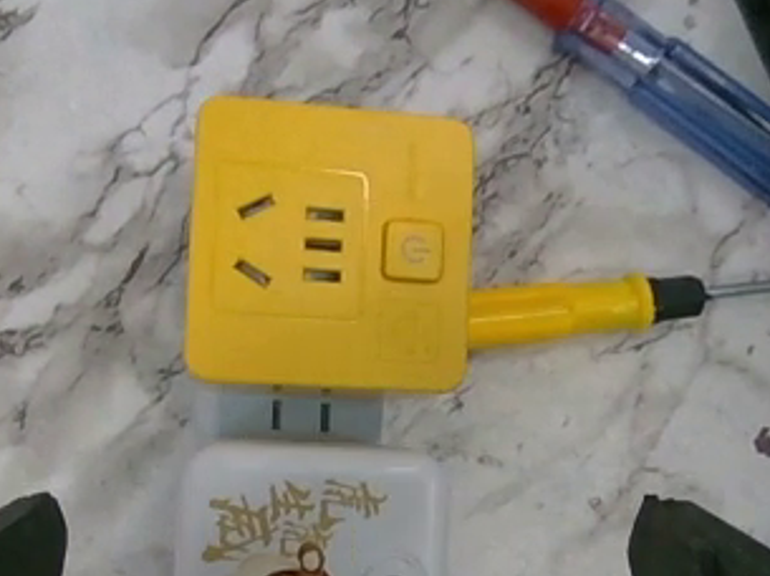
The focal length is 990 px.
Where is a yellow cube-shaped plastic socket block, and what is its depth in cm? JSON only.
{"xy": [331, 213], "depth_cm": 20.6}
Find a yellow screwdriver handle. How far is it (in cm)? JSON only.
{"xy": [546, 309], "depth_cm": 28.6}
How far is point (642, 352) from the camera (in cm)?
31.0
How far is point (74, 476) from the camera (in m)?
0.276
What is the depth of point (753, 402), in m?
0.317
